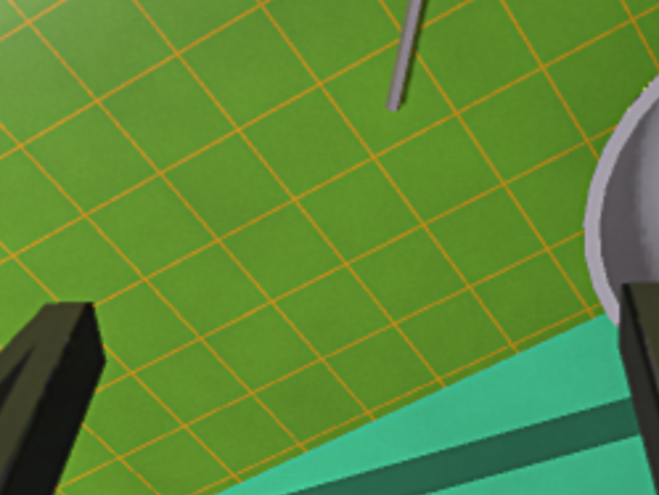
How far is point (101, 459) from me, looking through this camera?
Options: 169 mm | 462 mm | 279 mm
279 mm
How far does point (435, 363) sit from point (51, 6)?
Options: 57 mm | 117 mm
117 mm
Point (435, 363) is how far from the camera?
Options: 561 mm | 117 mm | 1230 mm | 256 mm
256 mm
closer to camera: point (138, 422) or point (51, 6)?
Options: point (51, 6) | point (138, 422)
point (51, 6)
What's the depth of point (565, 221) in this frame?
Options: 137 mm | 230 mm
230 mm
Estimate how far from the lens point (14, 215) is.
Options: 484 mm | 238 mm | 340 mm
238 mm
